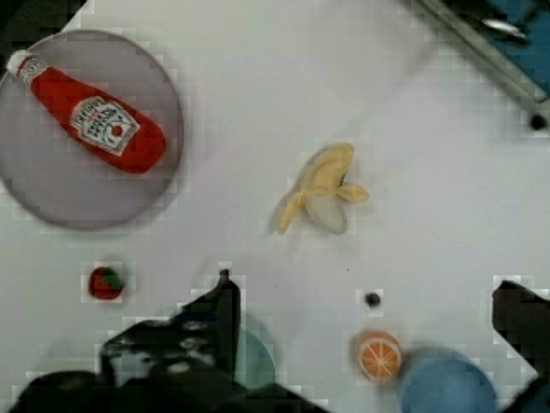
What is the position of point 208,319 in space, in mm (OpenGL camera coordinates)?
(-16, -27, -126)

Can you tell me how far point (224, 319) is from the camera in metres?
0.127

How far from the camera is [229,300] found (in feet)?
0.463

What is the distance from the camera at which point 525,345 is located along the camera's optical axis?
153 mm

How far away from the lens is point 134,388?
10.0 centimetres

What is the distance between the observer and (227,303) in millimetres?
138

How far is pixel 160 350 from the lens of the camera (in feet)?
0.359

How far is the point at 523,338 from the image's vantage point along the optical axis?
154mm

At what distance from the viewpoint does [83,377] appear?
9.6cm

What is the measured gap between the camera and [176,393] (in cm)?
9.5
